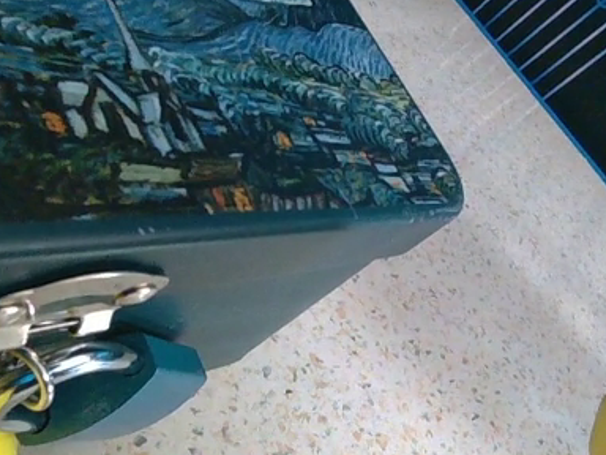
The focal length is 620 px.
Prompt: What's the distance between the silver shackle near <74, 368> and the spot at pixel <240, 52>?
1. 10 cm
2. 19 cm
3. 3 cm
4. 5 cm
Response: 4

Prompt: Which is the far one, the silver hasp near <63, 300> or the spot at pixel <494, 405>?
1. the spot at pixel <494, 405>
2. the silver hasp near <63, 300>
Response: 1

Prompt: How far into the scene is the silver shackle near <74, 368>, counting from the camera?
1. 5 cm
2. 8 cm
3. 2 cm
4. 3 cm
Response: 2

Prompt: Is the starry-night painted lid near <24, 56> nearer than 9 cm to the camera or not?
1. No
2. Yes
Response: 2

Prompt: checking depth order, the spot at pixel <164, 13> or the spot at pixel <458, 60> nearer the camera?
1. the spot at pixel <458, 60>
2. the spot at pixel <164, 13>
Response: 2

